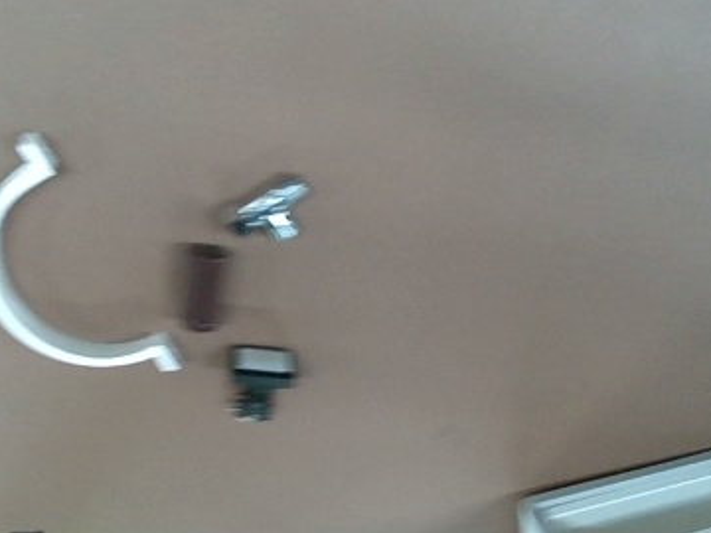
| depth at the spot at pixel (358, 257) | 59.2 centimeters |
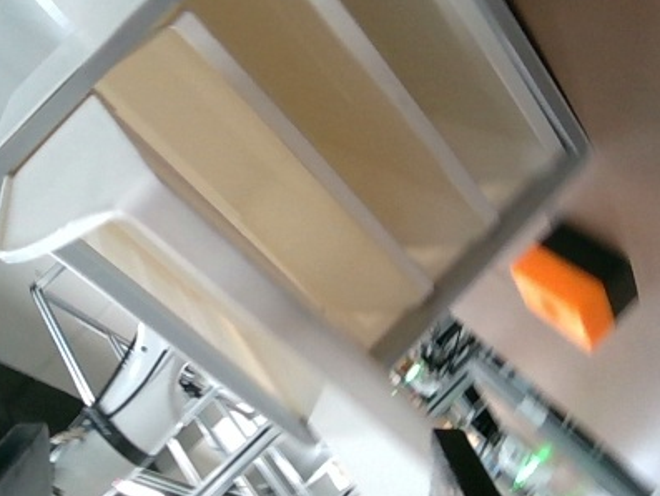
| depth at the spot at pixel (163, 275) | 38.0 centimeters |
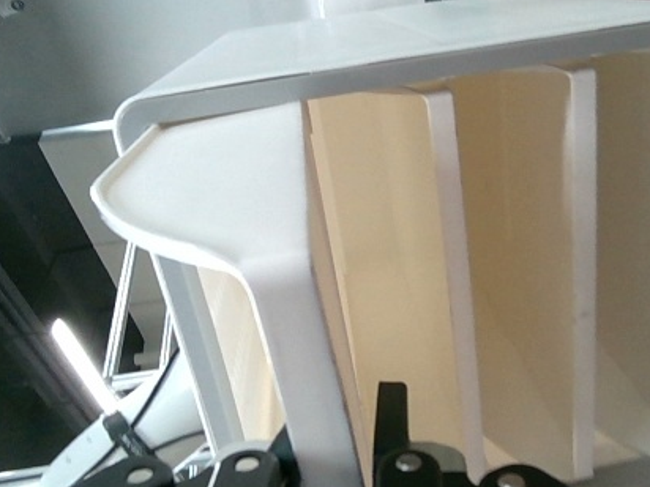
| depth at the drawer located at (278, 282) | 11.9 centimeters |
